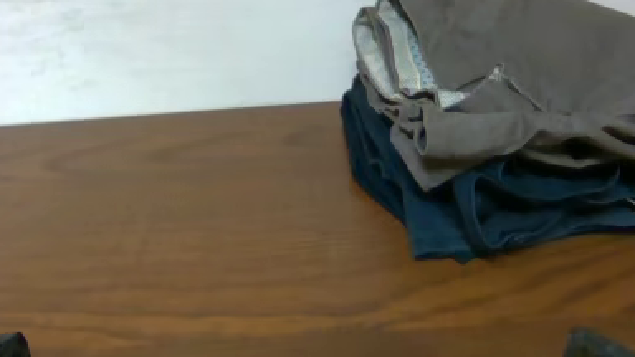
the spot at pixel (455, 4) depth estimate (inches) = 19.1
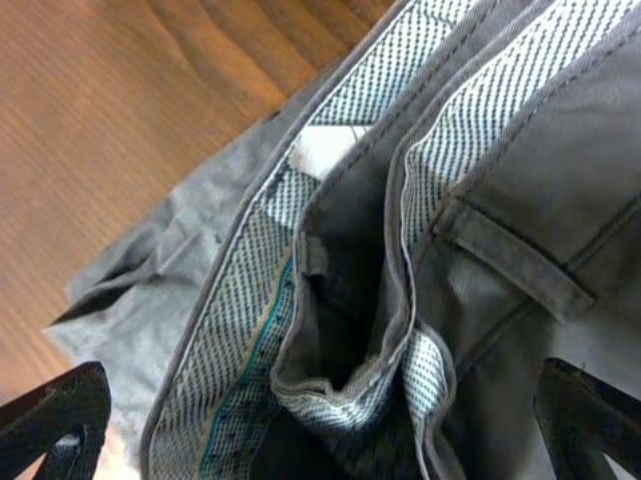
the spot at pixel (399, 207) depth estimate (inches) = 4.2
